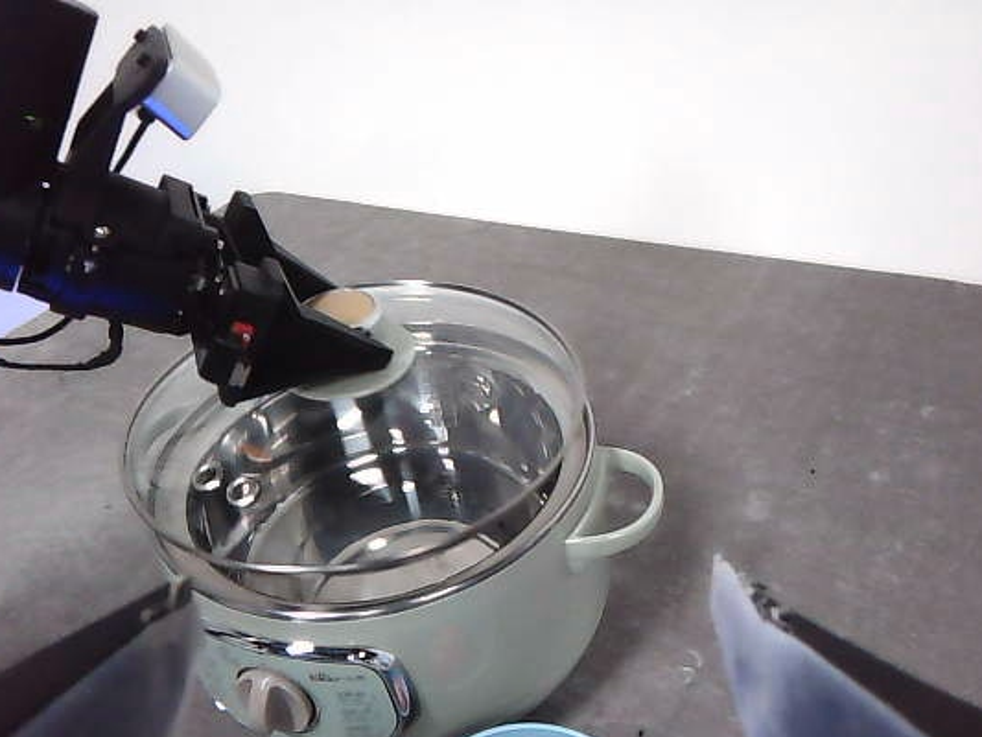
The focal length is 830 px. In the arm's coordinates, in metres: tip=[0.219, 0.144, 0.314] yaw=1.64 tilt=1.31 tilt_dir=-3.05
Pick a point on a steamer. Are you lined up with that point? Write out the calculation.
Steamer: pixel (503, 645)
Going straight down, the gripper lands: below the picture
Error right in the picture ≈ 0.003 m
Error up in the picture ≈ 0.164 m
Picture right, in the arm's axes = (cos(yaw), sin(yaw)) = (cos(1.64), sin(1.64)) = (-0.069, 0.998)
Picture up, in the arm's axes = (-sin(yaw), cos(yaw)) = (-0.998, -0.069)
Move = error right × picture right + error up × picture up = 0.003 × (-0.069, 0.998) + 0.164 × (-0.998, -0.069) = (-0.164, -0.008) m
Goal = tip + move = (0.219, 0.144) + (-0.164, -0.008) = (0.055, 0.136) m
Distance to move = √((-0.164)² + (-0.008)²) = 0.164 m
Lined up (within 0.02 m)? 0.164 ≥ 0.02, so no
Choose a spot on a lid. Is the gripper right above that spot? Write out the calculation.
Lid: pixel (409, 415)
Going straight down, the gripper lands: below the picture
Error right in the picture ≈ -0.049 m
Error up in the picture ≈ 0.336 m
Picture right, in the arm's axes = (cos(yaw), sin(yaw)) = (cos(1.64), sin(1.64)) = (-0.069, 0.998)
Picture up, in the arm's axes = (-sin(yaw), cos(yaw)) = (-0.998, -0.069)
Move = error right × picture right + error up × picture up = -0.049 × (-0.069, 0.998) + 0.336 × (-0.998, -0.069) = (-0.332, -0.072) m
Goal = tip + move = (0.219, 0.144) + (-0.332, -0.072) = (-0.113, 0.072) m
Distance to move = √((-0.332)² + (-0.072)²) = 0.340 m
Lined up (within 0.02 m)? 0.340 ≥ 0.02, so no
